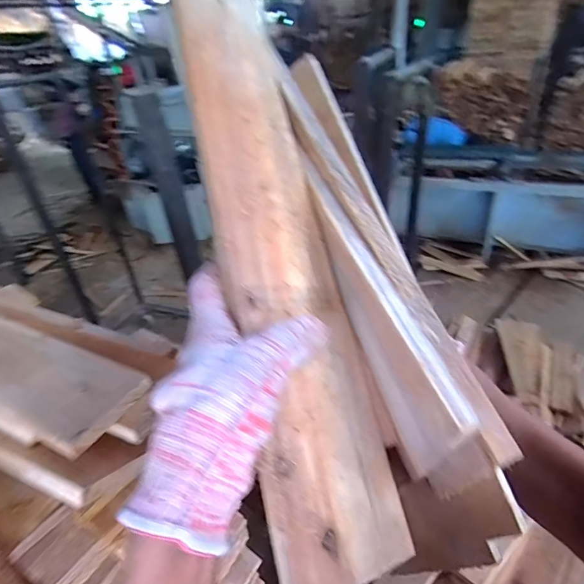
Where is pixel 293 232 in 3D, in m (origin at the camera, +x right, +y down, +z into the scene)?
(0.001, -0.043, 0.292)

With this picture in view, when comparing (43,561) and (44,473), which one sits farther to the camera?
(43,561)

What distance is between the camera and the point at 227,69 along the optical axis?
1.100 feet

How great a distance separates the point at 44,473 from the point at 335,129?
386 millimetres

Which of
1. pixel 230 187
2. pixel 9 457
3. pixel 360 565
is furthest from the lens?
pixel 9 457

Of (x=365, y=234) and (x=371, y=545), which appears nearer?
(x=371, y=545)

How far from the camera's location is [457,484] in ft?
0.776

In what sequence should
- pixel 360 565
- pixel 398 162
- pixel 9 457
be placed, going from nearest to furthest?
pixel 360 565 < pixel 9 457 < pixel 398 162

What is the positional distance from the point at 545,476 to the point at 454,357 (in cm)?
20.5

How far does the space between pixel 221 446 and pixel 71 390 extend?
21.1 cm

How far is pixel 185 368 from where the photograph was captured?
213mm

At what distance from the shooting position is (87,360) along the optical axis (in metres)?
0.373

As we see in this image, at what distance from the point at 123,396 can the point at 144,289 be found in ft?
8.231

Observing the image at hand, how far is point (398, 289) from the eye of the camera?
0.256 metres

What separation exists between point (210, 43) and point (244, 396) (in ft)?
0.990

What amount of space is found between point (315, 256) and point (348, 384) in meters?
0.095

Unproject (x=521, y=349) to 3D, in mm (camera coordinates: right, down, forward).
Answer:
(932, 234, 1626)

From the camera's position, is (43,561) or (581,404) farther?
(581,404)

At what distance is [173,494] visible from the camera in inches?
7.12

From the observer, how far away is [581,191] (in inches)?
90.56

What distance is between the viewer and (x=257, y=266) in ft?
0.862

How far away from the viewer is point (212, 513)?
0.627 feet

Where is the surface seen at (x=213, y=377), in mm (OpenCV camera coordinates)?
(-40, 43, 201)
